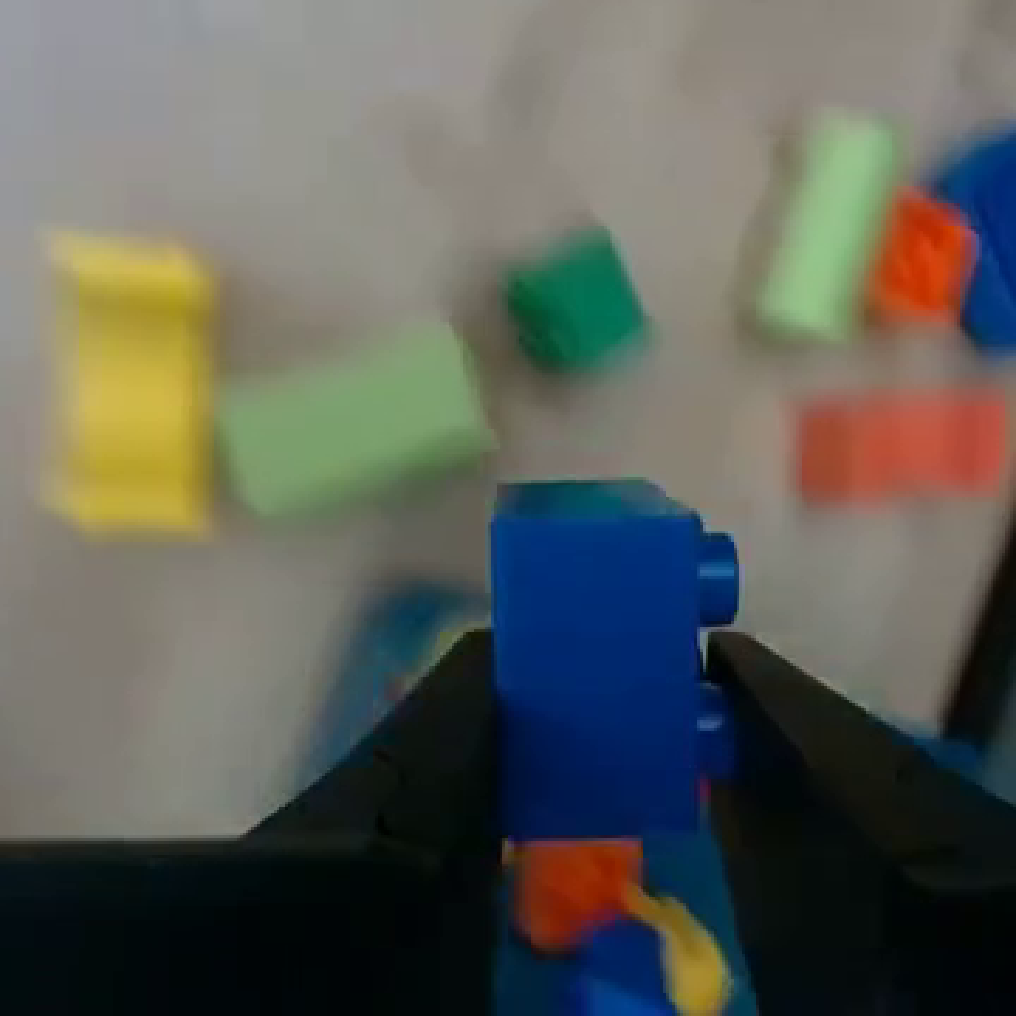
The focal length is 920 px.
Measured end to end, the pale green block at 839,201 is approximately 0.062 m.
